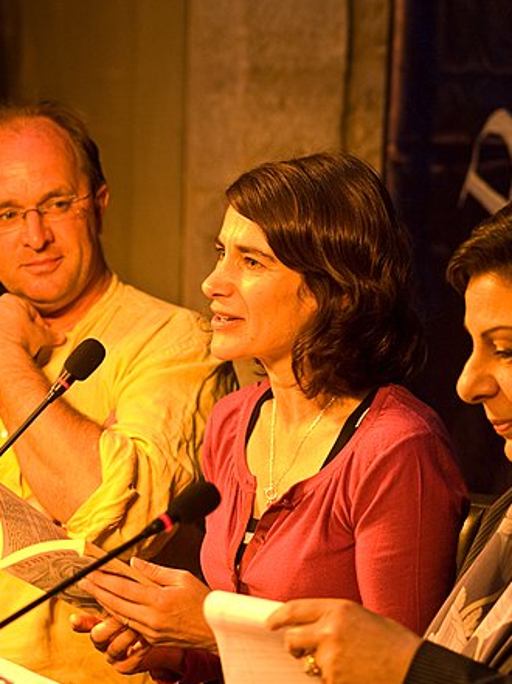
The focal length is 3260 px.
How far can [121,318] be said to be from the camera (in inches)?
293

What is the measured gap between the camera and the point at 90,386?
23.8 ft

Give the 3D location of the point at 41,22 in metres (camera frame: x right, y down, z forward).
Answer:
(-0.79, -1.18, 12.01)

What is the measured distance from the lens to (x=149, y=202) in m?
11.6

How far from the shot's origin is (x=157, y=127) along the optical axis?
11.5m

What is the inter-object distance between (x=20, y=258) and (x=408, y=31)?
1.85m

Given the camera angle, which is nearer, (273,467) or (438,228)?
(273,467)

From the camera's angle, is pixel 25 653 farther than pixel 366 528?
Yes

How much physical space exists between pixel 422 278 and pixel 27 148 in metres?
1.75

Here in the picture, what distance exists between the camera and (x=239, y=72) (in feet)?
33.7

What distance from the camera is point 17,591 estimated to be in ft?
22.8

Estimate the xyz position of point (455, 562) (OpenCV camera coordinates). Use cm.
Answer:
(34, 37, 554)

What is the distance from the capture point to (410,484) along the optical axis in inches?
216

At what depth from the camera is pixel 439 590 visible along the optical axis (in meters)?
5.45

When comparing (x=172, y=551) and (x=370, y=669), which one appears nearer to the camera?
(x=370, y=669)

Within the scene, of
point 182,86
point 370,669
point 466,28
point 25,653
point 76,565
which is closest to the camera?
point 370,669

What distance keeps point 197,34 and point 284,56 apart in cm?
55

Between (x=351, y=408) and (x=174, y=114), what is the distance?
554cm

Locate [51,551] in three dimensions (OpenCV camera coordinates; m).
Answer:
(-0.33, 0.33, 5.20)

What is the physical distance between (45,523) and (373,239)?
2.76 feet

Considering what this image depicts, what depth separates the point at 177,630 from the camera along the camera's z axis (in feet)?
17.5

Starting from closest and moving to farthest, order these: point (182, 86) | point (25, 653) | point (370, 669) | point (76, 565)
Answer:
point (370, 669) < point (76, 565) < point (25, 653) < point (182, 86)

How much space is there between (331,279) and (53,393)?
2.18 ft
